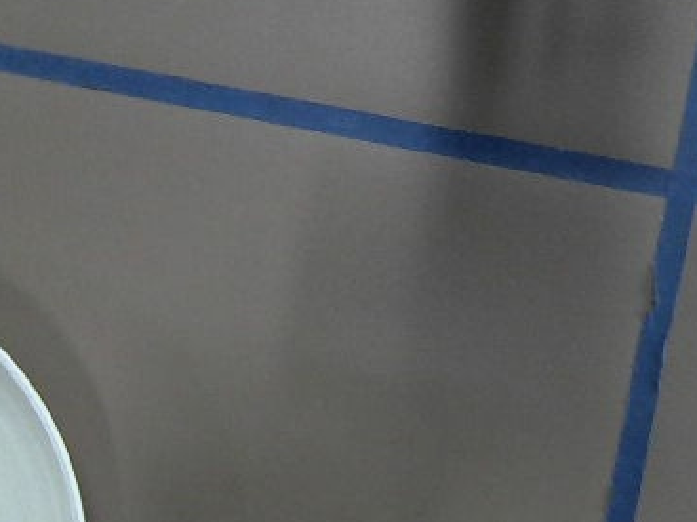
Between point <120, 496> and point <286, 235>, what's the distance?
A. 11 centimetres B. 24 centimetres C. 5 centimetres

A

How far from the camera would you say point <646, 258> is?
A. 42 centimetres B. 61 centimetres C. 20 centimetres D. 29 centimetres

D

How far into the scene is point <659, 441>, counting from the camera?
A. 29 centimetres B. 14 centimetres C. 117 centimetres D. 58 centimetres

A

Taking depth into account, what's the distance between point <122, 258> and point <659, 441>?
A. 20 centimetres B. 14 centimetres C. 10 centimetres

A

How far is point <286, 235> from me, looking through this camera?
A. 62 centimetres B. 31 centimetres

B

Find the depth of point <585, 332>.
A. 29 centimetres B. 83 centimetres C. 49 centimetres

A

Range to point <122, 258>?
A. 46 centimetres B. 22 centimetres C. 32 centimetres D. 67 centimetres

C

What is the true 3D distance from point <646, 258> to point <440, 475>?
A. 5 centimetres B. 10 centimetres C. 21 centimetres

B

